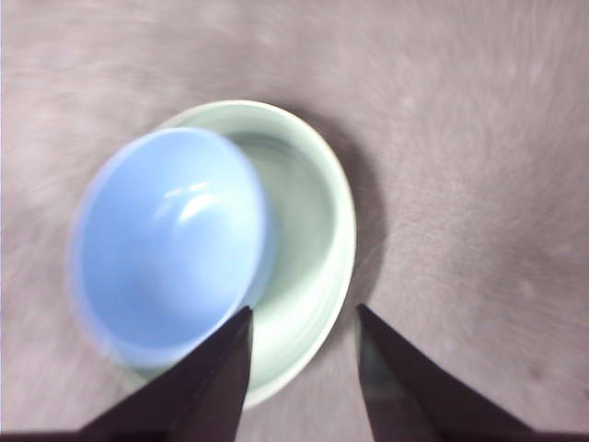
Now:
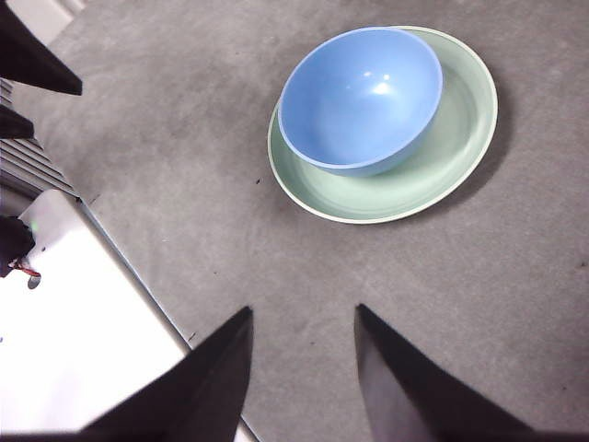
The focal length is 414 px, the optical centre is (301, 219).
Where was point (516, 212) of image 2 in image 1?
[425, 318]
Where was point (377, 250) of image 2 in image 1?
[274, 424]
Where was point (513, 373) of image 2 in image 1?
out of view
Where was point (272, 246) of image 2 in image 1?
out of view
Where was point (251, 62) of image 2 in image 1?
[63, 193]
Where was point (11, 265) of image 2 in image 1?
out of view
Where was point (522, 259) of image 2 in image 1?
hidden
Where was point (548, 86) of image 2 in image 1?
[405, 126]
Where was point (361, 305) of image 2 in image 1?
on the gripper
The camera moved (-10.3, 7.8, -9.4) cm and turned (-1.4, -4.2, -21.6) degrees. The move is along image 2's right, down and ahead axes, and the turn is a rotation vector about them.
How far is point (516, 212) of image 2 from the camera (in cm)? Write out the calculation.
Match in image 1: (425, 318)
Lens distortion: small
Without the rotation = (425, 318) rotated by (1.4, 4.2, 21.6) degrees = (413, 354)
Shift in y = 354 - 212 = 142 px
Pixels from centre = 354 - 219 = 135 px
Depth = (focal length * move down - pixels from centre * move ahead) / shift = (414 * 7.8 - 135 * (-9.4)) / 142 = (3229.2 - (-1269)) / 142 = 4498.2 / 142 = 31.7 cm
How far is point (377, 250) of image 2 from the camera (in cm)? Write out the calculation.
Match in image 1: (274, 424)
Lens distortion: small
Without the rotation = (274, 424) rotated by (1.4, 4.2, 21.6) degrees = (234, 392)
Shift in x = 234 - 377 = -143 px
Pixels from centre = 234 - 301 = -67 px
Depth = (focal length * move right - pixels from centre * move ahead) / shift = (414 * (-10.3) - (-67) * (-9.4)) / (-143) = (-4264.2 - 629.8) / (-143) = -4894 / (-143) = 34.2 cm
